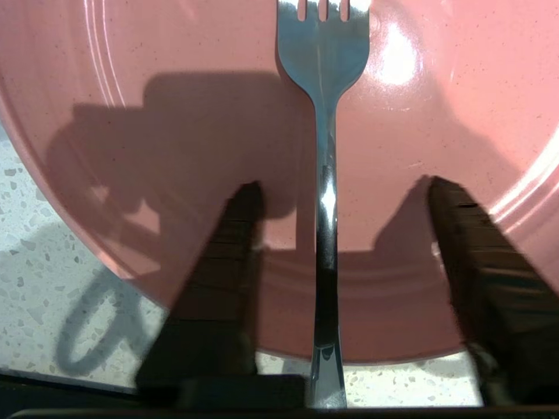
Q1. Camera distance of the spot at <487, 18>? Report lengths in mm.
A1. About 103 millimetres from the camera.

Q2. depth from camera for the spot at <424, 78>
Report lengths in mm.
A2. I'd say 110 millimetres.

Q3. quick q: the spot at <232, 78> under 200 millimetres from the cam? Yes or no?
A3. Yes

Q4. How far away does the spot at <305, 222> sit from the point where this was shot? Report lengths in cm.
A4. Estimated at 12.4 centimetres.

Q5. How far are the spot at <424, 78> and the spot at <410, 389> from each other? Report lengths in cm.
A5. Around 12.0 centimetres.

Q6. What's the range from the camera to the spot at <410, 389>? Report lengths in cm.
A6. I'd estimate 15.0 centimetres.

